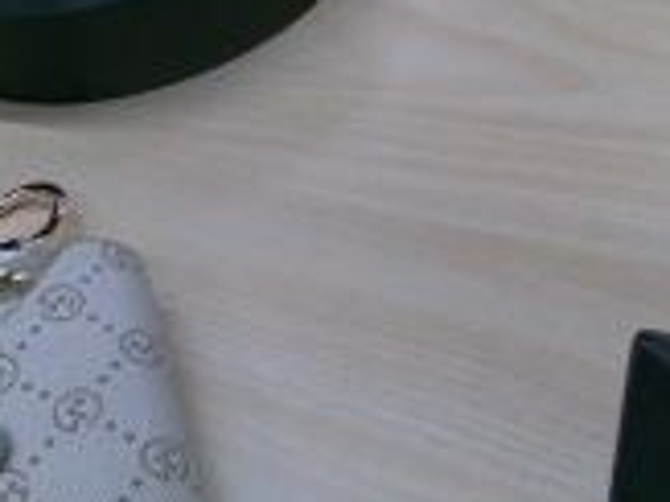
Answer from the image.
Query: From the viewpoint of this shot, is pixel <355, 43> under 600 mm away? (Y/N)
Result: Y
Query: Need depth of the tray seen at <10, 30> from the camera. Tell me briefly.
Result: Roughly 223 mm.
Query: Pixel <256, 92> and the tray seen at <10, 30>: distance? Tell me briefly.
Result: The distance is about 65 mm.
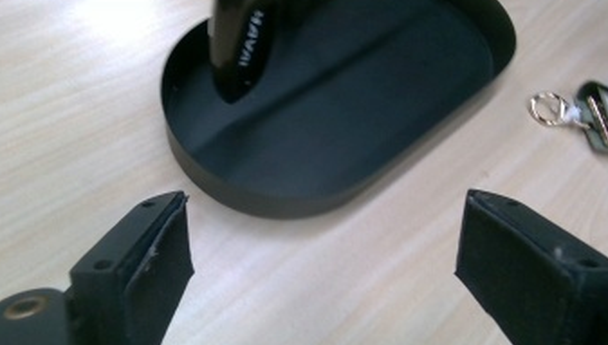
Query: From the viewpoint of this shot, is the dark key fob seen at <239, 35> under 320 mm away? (Y/N)
Result: Y
Query: Need depth of pixel <17, 8> from the camera. Tell me briefly.
Result: Roughly 279 mm.
Query: Pixel <231, 170> and the dark key fob seen at <239, 35>: distance? Tell me briefly.
Result: The distance is about 82 mm.
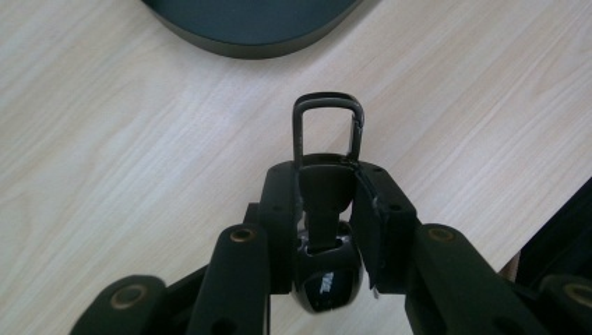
Query: From the viewpoint of this shot, is the key fob seen at <324, 210> under 50 mm away? (Y/N)
Result: N
Query: Need depth of pixel <522, 258> from the camera. Tell me briefly.
Result: Roughly 269 mm.
Query: Pixel <522, 258> and the key fob seen at <324, 210>: distance? Tell me briefly.
Result: The distance is about 274 mm.
